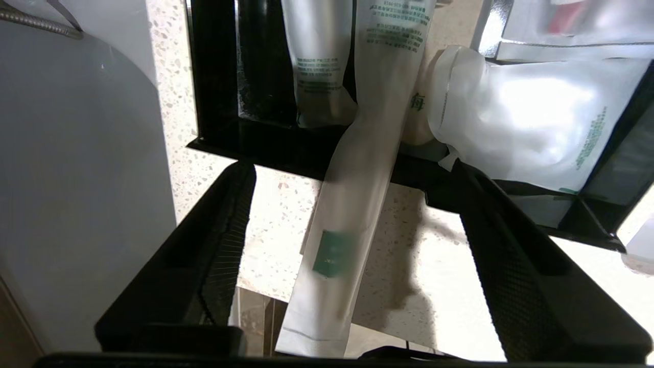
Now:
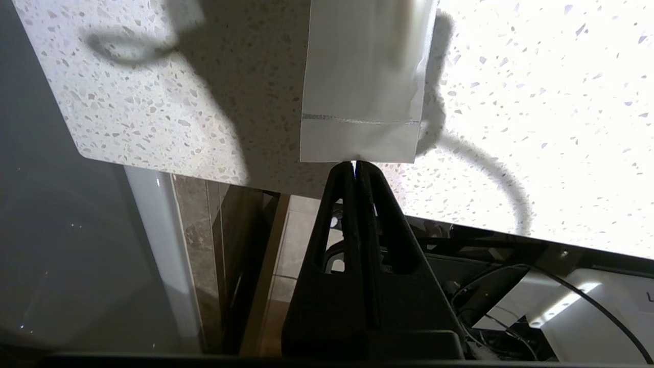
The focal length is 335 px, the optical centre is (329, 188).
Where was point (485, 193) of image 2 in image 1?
[478, 335]
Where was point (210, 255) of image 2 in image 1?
[260, 340]
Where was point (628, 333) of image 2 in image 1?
out of view
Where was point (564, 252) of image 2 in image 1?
out of view
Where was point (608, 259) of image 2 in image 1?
out of view
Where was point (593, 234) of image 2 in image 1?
out of view
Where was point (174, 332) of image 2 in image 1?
out of view
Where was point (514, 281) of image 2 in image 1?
out of view
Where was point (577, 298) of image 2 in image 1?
out of view
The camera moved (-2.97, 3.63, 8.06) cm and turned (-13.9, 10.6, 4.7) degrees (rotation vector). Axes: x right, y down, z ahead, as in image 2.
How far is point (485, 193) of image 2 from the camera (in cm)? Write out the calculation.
Same point in image 1: (478, 335)
Lens distortion: small
With the camera's turn undone = (478, 335) rotated by (13.9, -10.6, -4.7) degrees = (408, 231)
Parallax in x = 408 - 485 = -77 px
Pixels from centre = 408 - 329 = 79 px
Depth = (focal length * move right - pixels from centre * move ahead) / parallax = (335 * (-2.97) - 79 * 8.06) / (-77) = (-994.95 - 636.74) / (-77) = -1631.69 / (-77) = 21.2 cm
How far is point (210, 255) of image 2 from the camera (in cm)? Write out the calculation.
Same point in image 1: (260, 340)
Lens distortion: small
With the camera's turn undone = (260, 340) rotated by (13.9, -10.6, -4.7) degrees = (210, 263)
Parallax in y = 263 - 255 = 8 px, too small to triangulate
Depth by eye ≈ 72.2 cm
